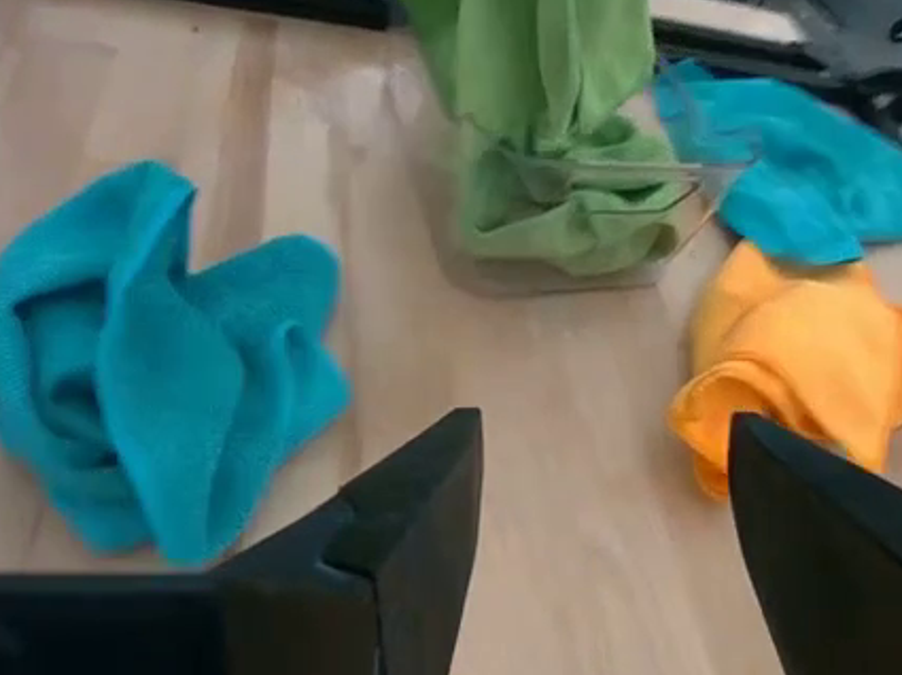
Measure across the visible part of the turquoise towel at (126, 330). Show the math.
Physical size ≈ 12.7 cm
Endpoints: (15, 238), (283, 459)
Size in the image = √((283 − 15)² + (459 − 238)²) = 347 px
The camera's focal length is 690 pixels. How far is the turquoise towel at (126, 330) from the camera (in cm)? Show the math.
Depth = focal length × physical size / size in the image = 690 × 12.7 / 347 = 25.3 cm
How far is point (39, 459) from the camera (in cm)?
23.7
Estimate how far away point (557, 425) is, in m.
0.347
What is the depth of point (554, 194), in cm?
34.2
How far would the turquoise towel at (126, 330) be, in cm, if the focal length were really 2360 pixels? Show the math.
Depth = focal length × physical size / size in the image = 2360 × 12.7 / 347 = 86.4 cm
